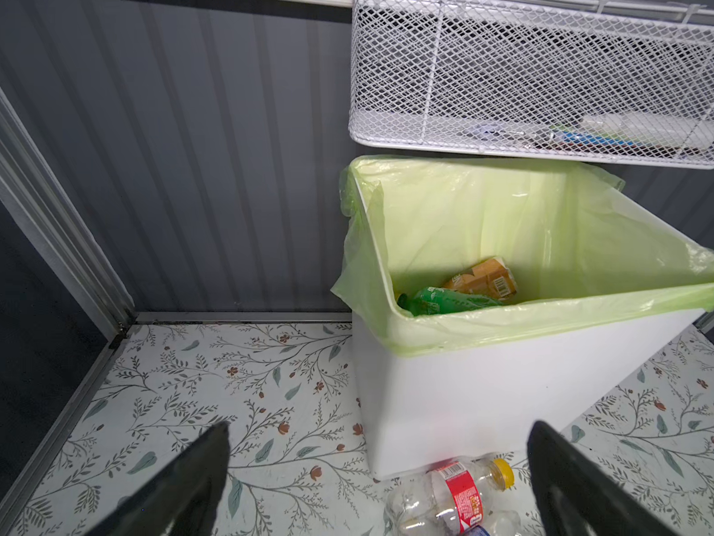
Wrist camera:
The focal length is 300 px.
Question: Please report the distance between the lens and the spot at pixel 546,183. (Unit: cm) No need to be exact. Use a full sentence.
Answer: Looking through the camera, the spot at pixel 546,183 is about 37 centimeters away.

Question: Please report the distance between the lens and the spot at pixel 149,346. (Unit: cm) No need to be exact. Use a full sentence.
Answer: Looking through the camera, the spot at pixel 149,346 is about 53 centimeters away.

Question: Please report the distance between the lens and the spot at pixel 379,430. (Unit: cm) No need to be exact. Use a full sentence.
Answer: Looking through the camera, the spot at pixel 379,430 is about 29 centimeters away.

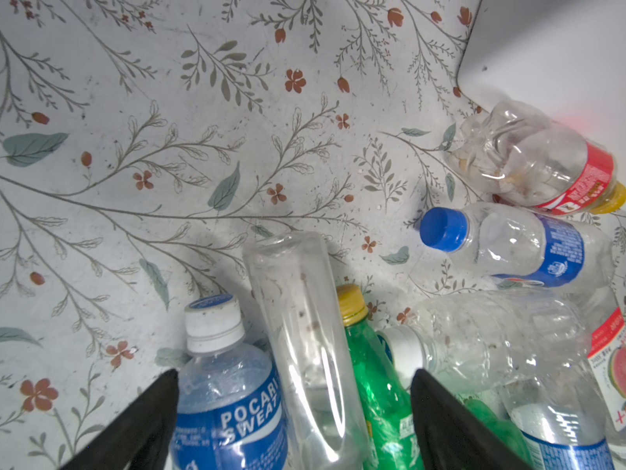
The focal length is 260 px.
Question: Please report the distance between the lens and the spot at pixel 71,383. (Unit: cm) No need to be exact. Use a full sentence.
Answer: Looking through the camera, the spot at pixel 71,383 is about 15 centimeters away.

Question: Please report the distance between the lens and the spot at pixel 294,200. (Unit: cm) No need to be exact. Use a full sentence.
Answer: Looking through the camera, the spot at pixel 294,200 is about 20 centimeters away.

Question: Please report the distance between the lens and the spot at pixel 396,18. (Unit: cm) No need to be exact. Use a full sentence.
Answer: Looking through the camera, the spot at pixel 396,18 is about 22 centimeters away.

